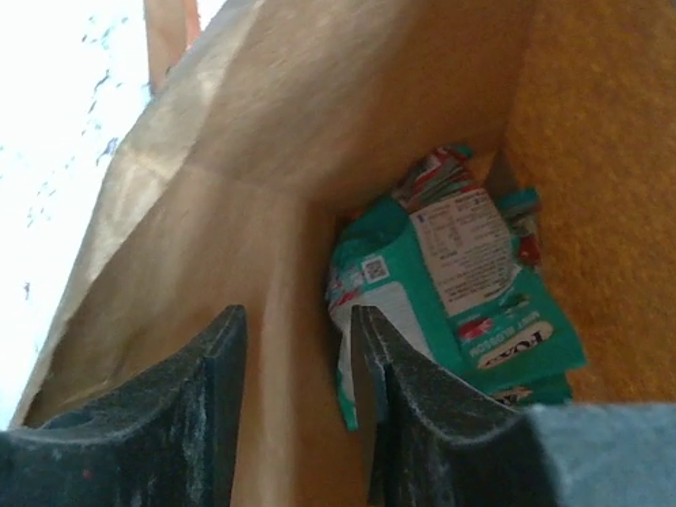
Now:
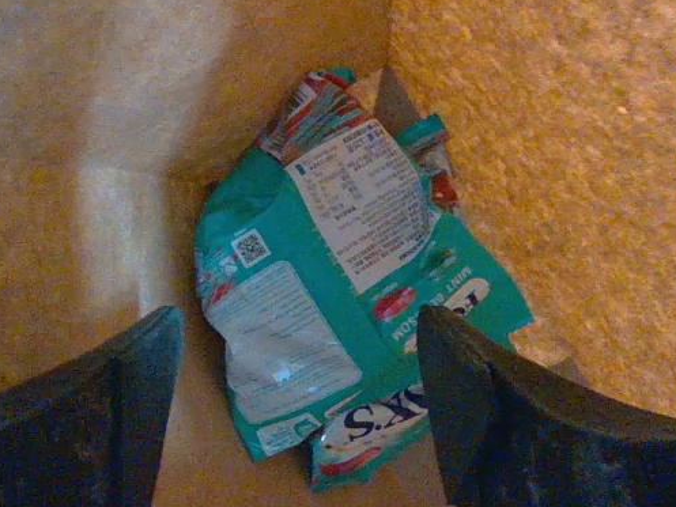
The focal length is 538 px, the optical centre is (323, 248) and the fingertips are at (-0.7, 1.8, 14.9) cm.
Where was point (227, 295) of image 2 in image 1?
[351, 301]
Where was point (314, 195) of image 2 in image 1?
[428, 238]
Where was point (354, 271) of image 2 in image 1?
[448, 299]
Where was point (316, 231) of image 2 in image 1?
[424, 265]
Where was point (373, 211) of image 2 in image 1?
[470, 257]
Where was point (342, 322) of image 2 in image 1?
[433, 336]
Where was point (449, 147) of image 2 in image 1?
[539, 220]
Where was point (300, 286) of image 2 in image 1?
[406, 303]
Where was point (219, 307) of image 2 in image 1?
[343, 309]
